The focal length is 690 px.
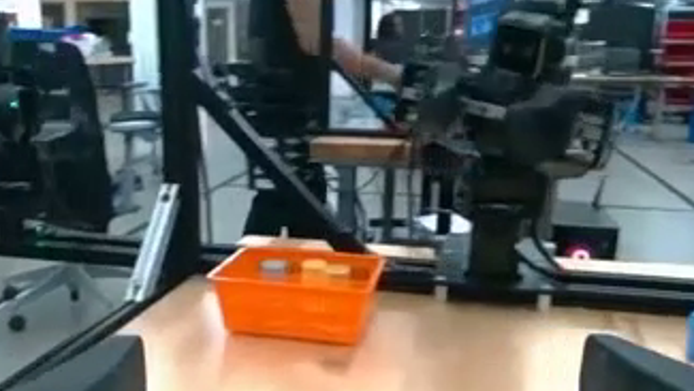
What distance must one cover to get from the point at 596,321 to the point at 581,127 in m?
0.232

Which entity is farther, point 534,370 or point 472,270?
point 472,270

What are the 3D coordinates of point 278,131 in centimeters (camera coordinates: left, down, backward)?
(22.3, -20.2, -223.9)

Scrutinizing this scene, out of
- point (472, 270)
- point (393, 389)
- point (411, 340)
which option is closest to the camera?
point (393, 389)

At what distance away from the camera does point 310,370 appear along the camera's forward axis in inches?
22.67

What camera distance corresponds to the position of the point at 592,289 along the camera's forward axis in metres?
0.736

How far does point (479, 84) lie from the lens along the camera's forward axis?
0.603m

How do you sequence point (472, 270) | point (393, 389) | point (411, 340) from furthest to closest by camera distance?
point (472, 270) > point (411, 340) > point (393, 389)

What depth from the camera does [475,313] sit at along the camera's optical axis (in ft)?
2.349

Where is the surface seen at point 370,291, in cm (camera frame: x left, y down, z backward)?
(-2.0, 8.5, -60.8)

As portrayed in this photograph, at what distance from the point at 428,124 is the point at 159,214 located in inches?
13.47

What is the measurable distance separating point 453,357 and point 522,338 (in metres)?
0.082

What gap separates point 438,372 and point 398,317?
0.407 ft

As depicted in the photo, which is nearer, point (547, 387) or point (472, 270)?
point (547, 387)

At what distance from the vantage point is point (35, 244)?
0.873 metres

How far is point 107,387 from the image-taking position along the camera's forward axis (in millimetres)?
87

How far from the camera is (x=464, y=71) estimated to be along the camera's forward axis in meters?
0.616

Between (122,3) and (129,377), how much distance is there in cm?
560.6

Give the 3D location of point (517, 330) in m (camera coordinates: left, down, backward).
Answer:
(-0.165, 0.131, -0.674)

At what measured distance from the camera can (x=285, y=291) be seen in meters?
0.617

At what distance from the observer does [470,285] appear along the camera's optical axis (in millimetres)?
743

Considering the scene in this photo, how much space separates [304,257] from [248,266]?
0.059 meters
